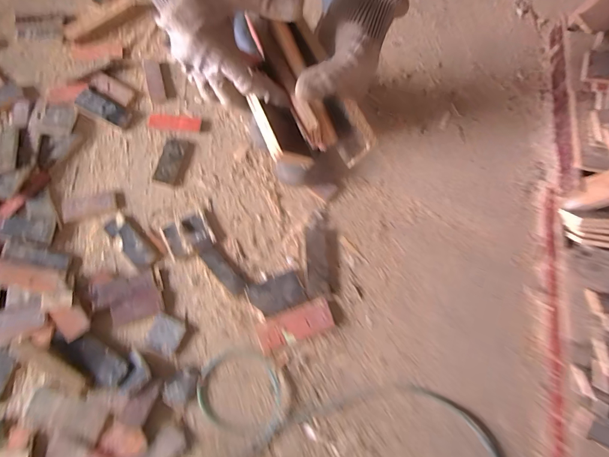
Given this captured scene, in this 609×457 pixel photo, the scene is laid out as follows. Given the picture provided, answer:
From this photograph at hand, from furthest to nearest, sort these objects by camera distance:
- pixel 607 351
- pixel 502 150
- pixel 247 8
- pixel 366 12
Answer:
pixel 502 150 → pixel 607 351 → pixel 366 12 → pixel 247 8

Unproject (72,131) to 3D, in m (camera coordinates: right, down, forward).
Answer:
(-0.695, -0.290, 1.017)

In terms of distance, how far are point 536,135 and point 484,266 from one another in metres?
0.446

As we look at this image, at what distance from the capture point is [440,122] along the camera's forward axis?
1.051 meters

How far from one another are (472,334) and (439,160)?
0.503 m

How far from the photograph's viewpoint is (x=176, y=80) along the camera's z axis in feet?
3.562

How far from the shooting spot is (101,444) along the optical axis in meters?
0.797

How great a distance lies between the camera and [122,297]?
0.898 meters

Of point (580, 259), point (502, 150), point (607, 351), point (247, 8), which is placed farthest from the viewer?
point (502, 150)

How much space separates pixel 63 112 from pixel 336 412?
3.854ft

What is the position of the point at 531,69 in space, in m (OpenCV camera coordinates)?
(0.730, -0.511, 1.088)

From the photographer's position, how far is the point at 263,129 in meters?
0.324

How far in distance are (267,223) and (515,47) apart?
39.44 inches

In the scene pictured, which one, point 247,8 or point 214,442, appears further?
point 214,442

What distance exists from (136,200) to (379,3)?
88.6 cm

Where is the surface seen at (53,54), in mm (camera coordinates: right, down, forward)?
(-816, -565, 1101)

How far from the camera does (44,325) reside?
2.842ft

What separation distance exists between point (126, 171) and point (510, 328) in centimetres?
115.7

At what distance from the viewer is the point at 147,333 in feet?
2.876

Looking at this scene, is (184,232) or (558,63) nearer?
(184,232)

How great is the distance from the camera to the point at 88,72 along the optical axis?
109.1 cm

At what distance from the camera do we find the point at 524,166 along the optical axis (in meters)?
0.996

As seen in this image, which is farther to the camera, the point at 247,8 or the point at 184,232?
the point at 184,232
